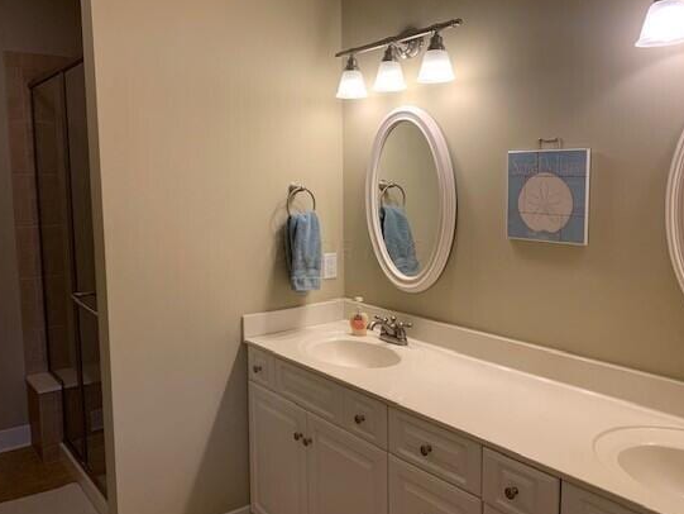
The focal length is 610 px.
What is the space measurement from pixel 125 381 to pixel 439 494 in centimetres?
125

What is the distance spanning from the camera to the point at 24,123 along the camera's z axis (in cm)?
331

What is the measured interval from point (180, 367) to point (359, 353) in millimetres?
718

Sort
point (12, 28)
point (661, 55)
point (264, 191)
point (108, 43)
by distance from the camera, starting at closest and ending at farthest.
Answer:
point (661, 55)
point (108, 43)
point (264, 191)
point (12, 28)

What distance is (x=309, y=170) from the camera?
2.69 metres

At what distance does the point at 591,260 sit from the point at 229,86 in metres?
1.51

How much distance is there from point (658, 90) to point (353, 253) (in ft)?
4.84

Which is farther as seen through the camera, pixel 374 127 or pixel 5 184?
pixel 5 184

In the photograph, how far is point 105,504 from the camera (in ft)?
8.80

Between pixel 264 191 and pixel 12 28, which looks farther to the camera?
pixel 12 28

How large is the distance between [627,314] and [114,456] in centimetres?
186

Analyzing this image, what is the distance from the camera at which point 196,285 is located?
95.5 inches

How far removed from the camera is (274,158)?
102 inches

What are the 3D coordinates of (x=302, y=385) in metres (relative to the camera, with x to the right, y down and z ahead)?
(-0.14, 0.46, 2.21)

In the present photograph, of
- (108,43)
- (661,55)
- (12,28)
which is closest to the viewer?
(661,55)

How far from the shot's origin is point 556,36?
6.18 ft

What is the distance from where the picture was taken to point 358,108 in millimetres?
2700

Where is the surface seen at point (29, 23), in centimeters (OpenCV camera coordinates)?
(-169, -126, 329)

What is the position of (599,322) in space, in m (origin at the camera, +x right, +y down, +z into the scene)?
(0.78, 0.20, 1.85)

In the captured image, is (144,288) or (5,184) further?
(5,184)

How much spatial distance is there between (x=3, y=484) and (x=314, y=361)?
196 cm

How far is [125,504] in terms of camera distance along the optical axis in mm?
2342

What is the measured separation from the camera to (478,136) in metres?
2.18
